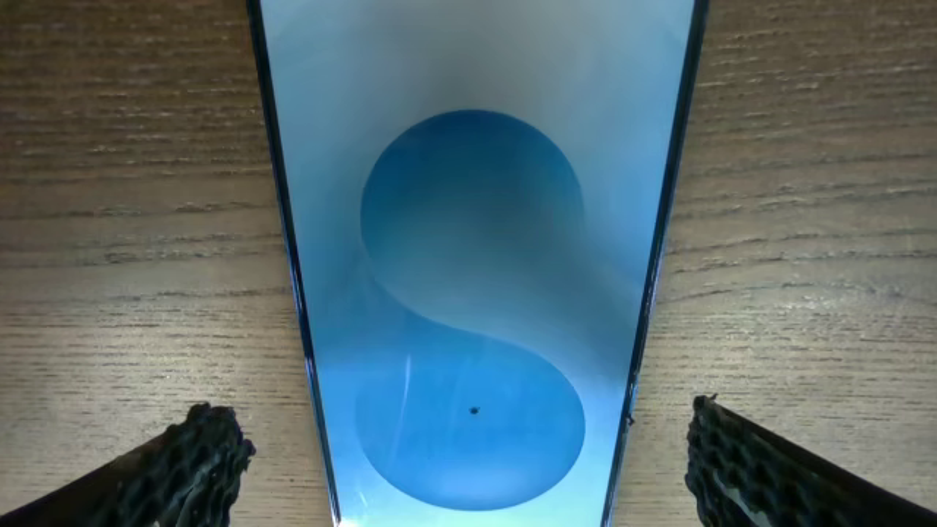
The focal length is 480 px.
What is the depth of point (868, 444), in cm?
12.6
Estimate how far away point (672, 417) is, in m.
0.124
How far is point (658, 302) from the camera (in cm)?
11.0
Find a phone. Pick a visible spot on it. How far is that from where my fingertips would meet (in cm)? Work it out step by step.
Where the fingertips would meet: at (465, 432), depth ≈ 9.5 cm
Phone: at (476, 117), depth ≈ 8.9 cm
Forward = object depth − fingertip depth = 8.9 − 9.5 = -0.6 cm
Right of the fingertips ≈ 0.2 cm
Down from the fingertips ≈ -6.1 cm
Straight-line distance = √(forward² + right² + down²) = √((-0.6)² + 0.2² + (-6.1)²) = 6.1 cm
